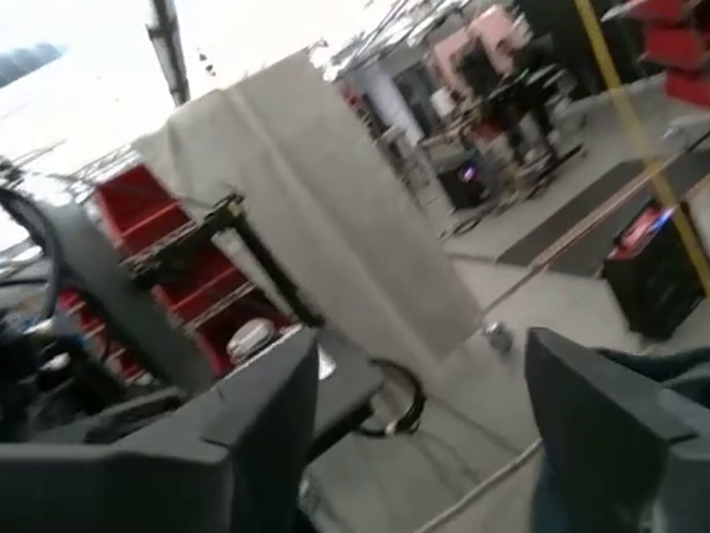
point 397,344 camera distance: 2.11 metres
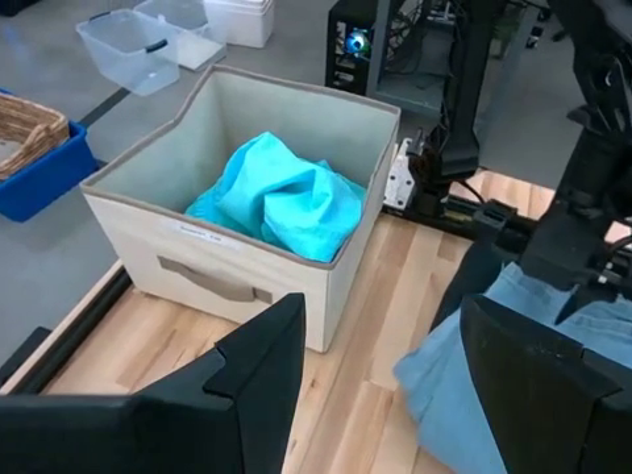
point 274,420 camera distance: 0.08 metres
